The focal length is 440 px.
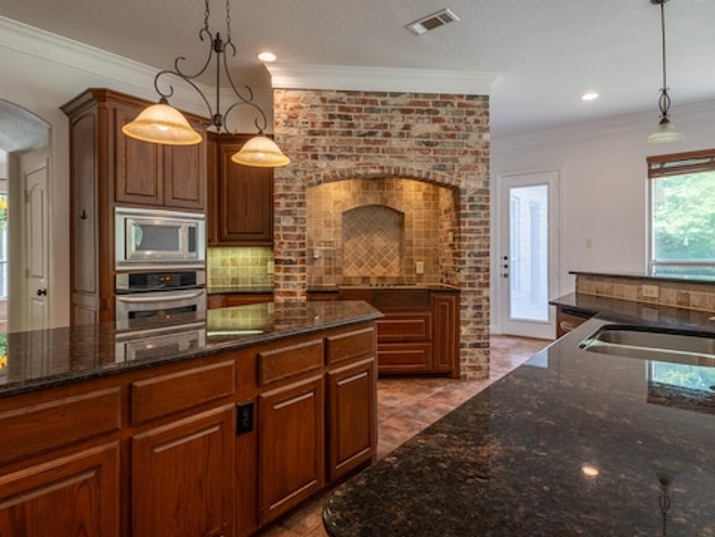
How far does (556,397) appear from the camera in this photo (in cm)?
117

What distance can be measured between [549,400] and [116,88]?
4.27 metres

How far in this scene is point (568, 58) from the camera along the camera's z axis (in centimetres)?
382

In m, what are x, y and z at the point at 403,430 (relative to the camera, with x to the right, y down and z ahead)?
(0.32, 1.14, 3.11)

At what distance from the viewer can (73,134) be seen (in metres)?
3.53

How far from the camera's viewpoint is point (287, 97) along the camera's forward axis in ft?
13.2

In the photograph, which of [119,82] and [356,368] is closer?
[356,368]

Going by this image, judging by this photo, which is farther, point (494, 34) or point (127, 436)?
point (494, 34)

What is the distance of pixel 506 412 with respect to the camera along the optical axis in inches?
41.7

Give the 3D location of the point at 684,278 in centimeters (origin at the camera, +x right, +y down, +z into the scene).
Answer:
(214, 7, 292)

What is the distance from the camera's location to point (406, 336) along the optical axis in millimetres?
4293

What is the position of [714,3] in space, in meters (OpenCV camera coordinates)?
(2.39, -1.77, 2.95)

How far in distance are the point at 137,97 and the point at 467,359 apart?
3.84 m

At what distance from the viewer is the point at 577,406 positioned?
1.10 metres

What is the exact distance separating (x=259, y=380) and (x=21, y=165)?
3.87 meters

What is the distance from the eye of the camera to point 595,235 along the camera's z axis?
5.75 m

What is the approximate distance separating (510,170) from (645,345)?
4619 millimetres

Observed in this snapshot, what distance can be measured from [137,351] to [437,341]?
324 centimetres

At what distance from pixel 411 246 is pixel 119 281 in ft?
10.0

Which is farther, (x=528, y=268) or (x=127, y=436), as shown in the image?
(x=528, y=268)

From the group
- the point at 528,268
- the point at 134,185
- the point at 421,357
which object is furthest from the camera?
the point at 528,268

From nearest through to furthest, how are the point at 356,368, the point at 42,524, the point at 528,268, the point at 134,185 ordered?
the point at 42,524 < the point at 356,368 < the point at 134,185 < the point at 528,268

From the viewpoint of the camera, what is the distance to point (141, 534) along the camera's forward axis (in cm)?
143
